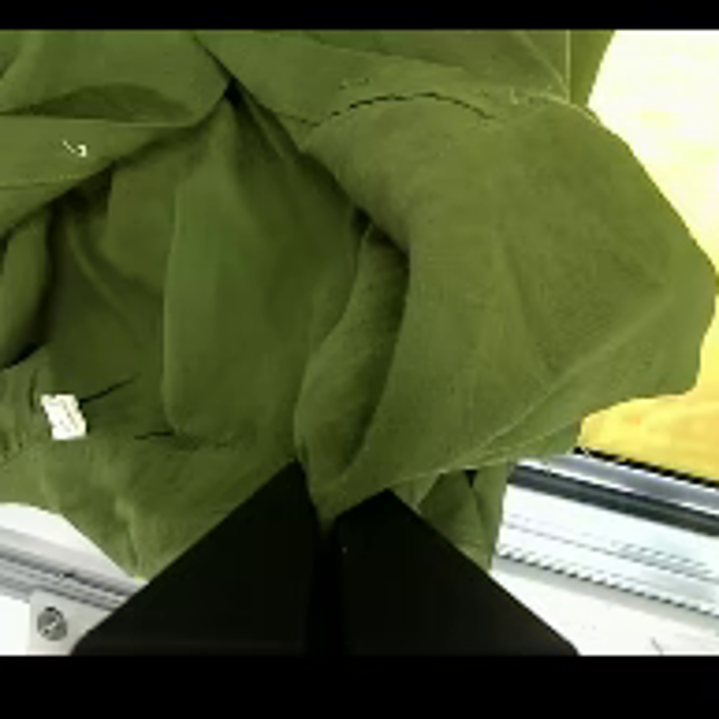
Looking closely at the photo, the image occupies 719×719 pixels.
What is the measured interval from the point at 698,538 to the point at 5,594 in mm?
403

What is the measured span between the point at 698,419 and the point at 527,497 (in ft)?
0.29

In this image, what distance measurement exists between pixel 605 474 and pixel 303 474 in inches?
12.26

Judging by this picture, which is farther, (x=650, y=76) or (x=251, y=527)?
(x=650, y=76)

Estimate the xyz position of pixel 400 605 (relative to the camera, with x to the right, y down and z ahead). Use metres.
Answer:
(0.005, 0.029, 0.100)

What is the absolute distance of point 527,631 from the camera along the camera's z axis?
0.10 m

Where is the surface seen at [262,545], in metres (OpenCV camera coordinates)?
(-0.014, 0.026, 0.119)

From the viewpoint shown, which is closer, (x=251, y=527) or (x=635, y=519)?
(x=251, y=527)

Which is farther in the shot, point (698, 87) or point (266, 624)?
point (698, 87)

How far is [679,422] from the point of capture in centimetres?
40.7

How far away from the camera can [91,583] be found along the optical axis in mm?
504

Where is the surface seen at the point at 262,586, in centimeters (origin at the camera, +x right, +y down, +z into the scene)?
(-1.2, 2.9, 10.9)

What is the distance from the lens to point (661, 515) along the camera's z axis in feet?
1.39

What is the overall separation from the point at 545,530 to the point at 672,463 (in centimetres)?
7.0

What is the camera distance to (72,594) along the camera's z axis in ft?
1.67

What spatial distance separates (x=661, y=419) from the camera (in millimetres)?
408

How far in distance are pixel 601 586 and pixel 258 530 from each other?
35.6 cm

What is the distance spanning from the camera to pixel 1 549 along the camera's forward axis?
51.3cm

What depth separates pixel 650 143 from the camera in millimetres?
375

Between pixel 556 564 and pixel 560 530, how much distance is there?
0.02 meters

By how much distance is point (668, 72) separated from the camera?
1.203 feet
